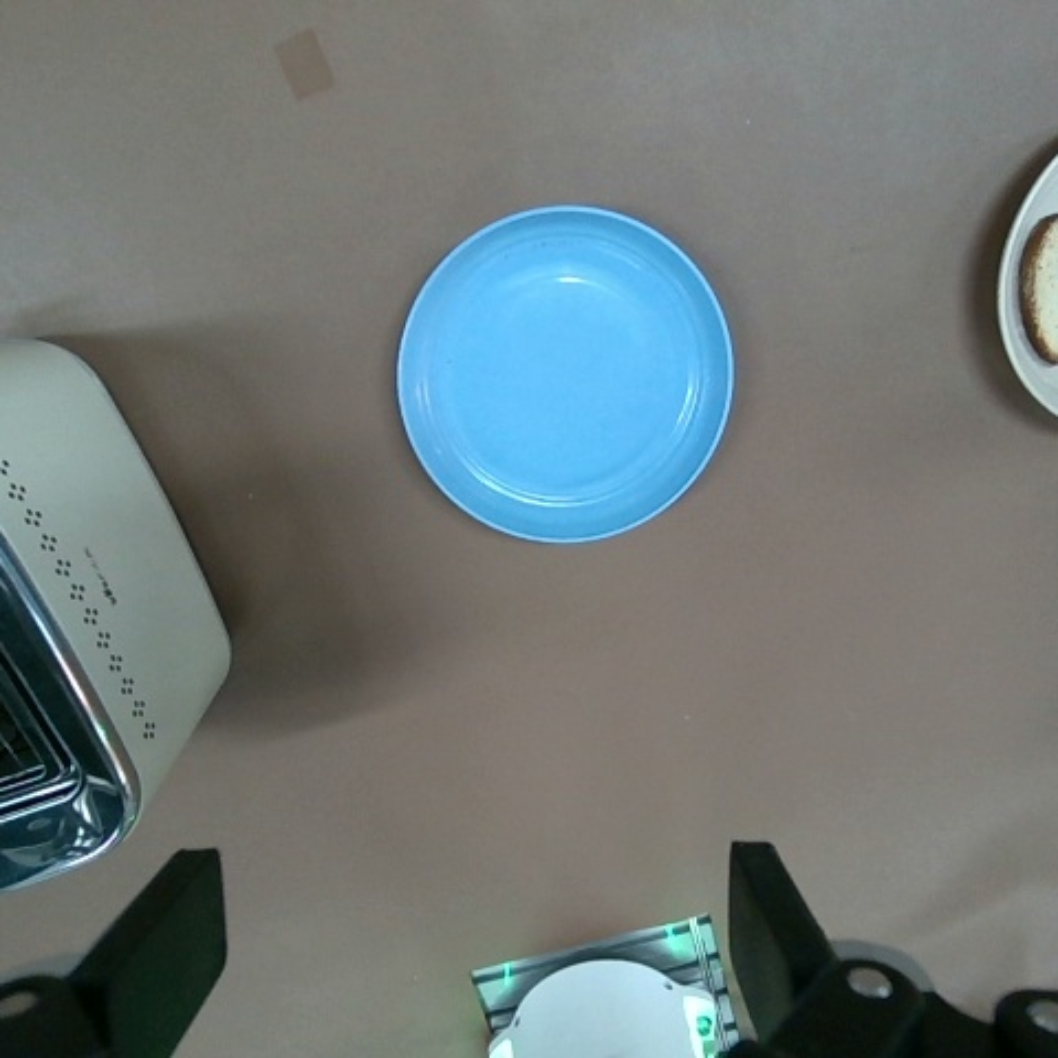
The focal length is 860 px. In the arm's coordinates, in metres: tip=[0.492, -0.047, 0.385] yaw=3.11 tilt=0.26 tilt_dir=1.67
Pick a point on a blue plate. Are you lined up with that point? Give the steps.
Blue plate: at (565, 369)
Spot straight below the gripper: (495, 427)
Gap right in the picture ≈ 0.043 m
Gap up in the picture ≈ 0.034 m
Picture right, in the arm's axes = (cos(yaw), sin(yaw)) = (cos(3.11), sin(3.11)) = (-1.000, 0.032)
Picture up, in the arm's axes = (-sin(yaw), cos(yaw)) = (-0.032, -1.000)
Move = gap right × picture right + gap up × picture up = 0.043 × (-1.000, 0.032) + 0.034 × (-0.032, -1.000) = (-0.044, -0.033) m
New position = tip + move = (0.492, -0.047) + (-0.044, -0.033) = (0.448, -0.080) m
Length of the move = √((-0.044)² + (-0.033)²) = 0.055 m
Lined up (within 0.02 m)? 0.055 ≥ 0.02, so no
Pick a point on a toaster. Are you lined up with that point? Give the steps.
Toaster: at (27, 640)
Spot straight below the gripper: (495, 427)
Gap right in the picture ≈ -0.208 m
Gap up in the picture ≈ -0.051 m
Picture right, in the arm's axes = (cos(yaw), sin(yaw)) = (cos(3.11), sin(3.11)) = (-1.000, 0.032)
Picture up, in the arm's axes = (-sin(yaw), cos(yaw)) = (-0.032, -1.000)
Move = gap right × picture right + gap up × picture up = -0.208 × (-1.000, 0.032) + (-0.051) × (-0.032, -1.000) = (0.210, 0.044) m
New position = tip + move = (0.492, -0.047) + (0.210, 0.044) = (0.702, -0.003) m
Length of the move = √(0.210² + 0.044²) = 0.215 m
Lined up (within 0.02 m)? 0.215 ≥ 0.02, so no
